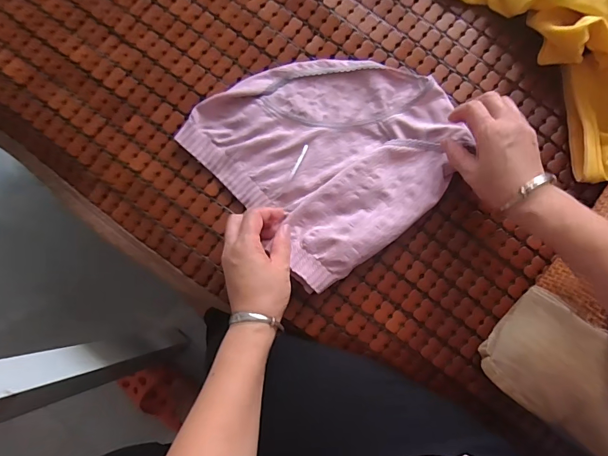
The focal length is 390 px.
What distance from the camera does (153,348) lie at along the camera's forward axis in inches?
29.20

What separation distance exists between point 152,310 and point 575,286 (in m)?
0.80

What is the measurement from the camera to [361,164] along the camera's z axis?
440mm

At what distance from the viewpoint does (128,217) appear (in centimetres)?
48.4

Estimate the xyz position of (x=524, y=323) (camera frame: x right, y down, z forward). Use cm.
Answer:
(23.1, 10.0, 37.7)

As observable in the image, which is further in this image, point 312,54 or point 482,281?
point 312,54

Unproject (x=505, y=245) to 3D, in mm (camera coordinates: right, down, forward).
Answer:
(239, 20, 434)

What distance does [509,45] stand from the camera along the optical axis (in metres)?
0.46

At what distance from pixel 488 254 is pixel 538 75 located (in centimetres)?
22.5

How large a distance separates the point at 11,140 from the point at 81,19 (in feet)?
0.56

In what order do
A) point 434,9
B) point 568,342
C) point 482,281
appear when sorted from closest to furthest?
point 568,342, point 482,281, point 434,9

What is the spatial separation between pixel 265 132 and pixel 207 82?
0.311 feet

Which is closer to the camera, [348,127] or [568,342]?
[568,342]

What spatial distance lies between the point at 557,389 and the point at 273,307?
296mm

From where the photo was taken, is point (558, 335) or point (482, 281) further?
point (482, 281)

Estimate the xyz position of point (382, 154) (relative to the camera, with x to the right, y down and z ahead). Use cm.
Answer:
(9.1, -8.3, 43.9)

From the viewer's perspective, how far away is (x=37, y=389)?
1.524 ft

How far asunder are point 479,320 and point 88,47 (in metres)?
0.56

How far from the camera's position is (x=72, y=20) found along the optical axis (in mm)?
517

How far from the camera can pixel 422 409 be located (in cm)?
39.5

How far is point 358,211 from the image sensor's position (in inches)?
17.28

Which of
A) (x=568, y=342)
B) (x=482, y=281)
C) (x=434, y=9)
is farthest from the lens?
(x=434, y=9)

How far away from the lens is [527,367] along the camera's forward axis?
36.7 centimetres
